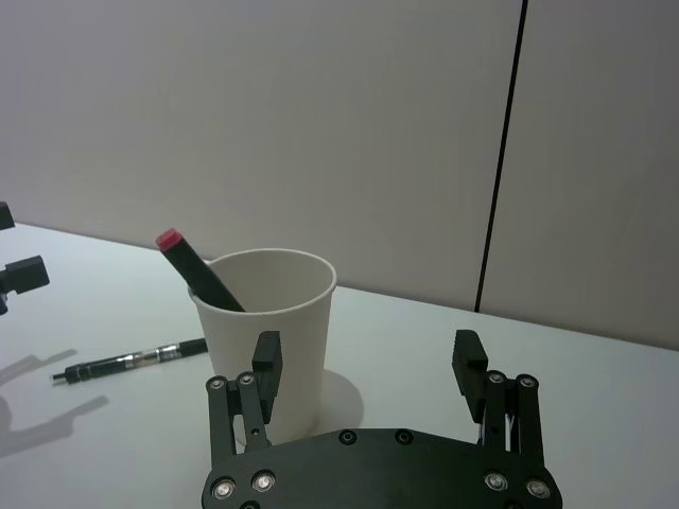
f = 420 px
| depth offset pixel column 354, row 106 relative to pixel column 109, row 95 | -97 millimetres |
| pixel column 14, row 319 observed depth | 409 millimetres |
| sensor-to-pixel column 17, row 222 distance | 660 millimetres |
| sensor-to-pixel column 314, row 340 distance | 243 millimetres |
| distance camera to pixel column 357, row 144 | 419 millimetres |
